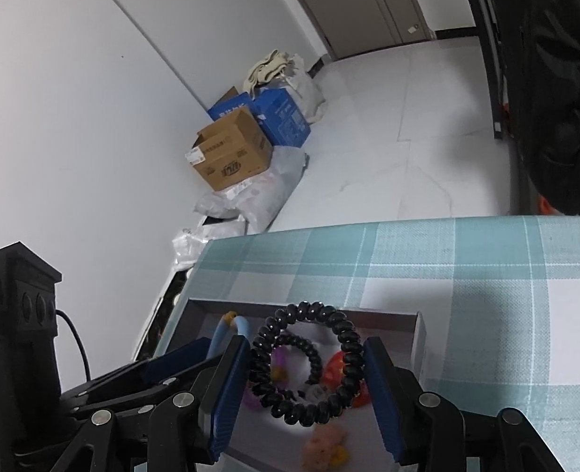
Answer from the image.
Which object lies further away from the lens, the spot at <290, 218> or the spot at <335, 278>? spot at <290, 218>
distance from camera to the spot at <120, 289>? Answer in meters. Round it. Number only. 0.89
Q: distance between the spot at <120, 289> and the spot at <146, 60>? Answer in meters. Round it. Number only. 0.92
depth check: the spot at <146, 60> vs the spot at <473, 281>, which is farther spot at <146, 60>
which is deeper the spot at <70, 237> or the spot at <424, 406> spot at <70, 237>
